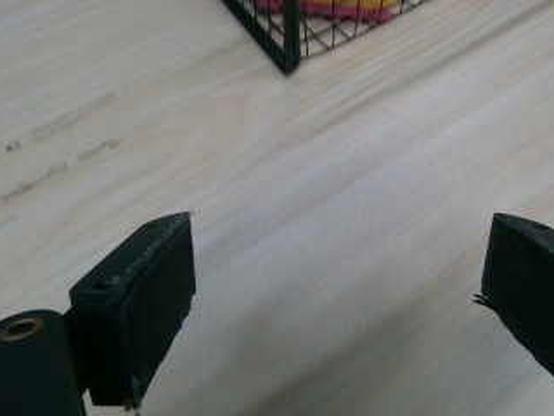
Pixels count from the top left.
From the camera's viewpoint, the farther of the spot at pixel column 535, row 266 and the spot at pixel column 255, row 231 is the spot at pixel column 255, row 231.
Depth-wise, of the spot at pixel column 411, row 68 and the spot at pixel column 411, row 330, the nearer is the spot at pixel column 411, row 330.
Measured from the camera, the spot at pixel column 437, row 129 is 5.9 in away.
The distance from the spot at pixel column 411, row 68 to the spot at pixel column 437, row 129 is 1.4 in.
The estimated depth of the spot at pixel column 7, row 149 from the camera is 6.9 in.
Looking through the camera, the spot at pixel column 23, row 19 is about 8.4 in away.
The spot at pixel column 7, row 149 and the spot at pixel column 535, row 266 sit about 8.0 in from each other.
